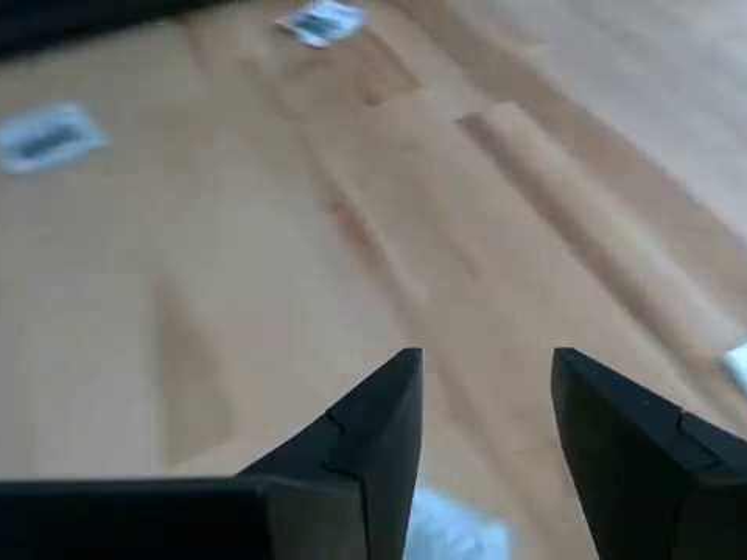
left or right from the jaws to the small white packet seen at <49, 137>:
left
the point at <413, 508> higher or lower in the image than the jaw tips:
lower
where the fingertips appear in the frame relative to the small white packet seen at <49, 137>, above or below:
below
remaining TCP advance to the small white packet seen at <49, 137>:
23 centimetres
